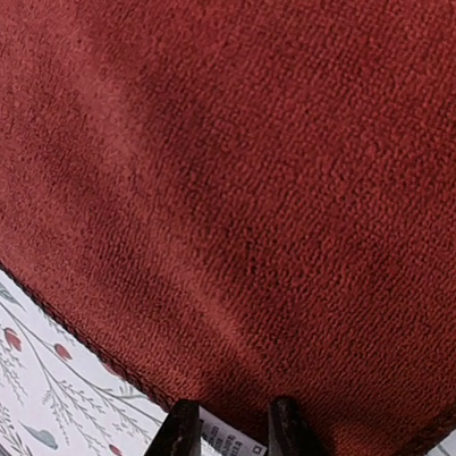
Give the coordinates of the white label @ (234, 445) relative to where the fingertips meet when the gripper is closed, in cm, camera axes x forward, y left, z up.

(0.3, 0.0, -1.3)

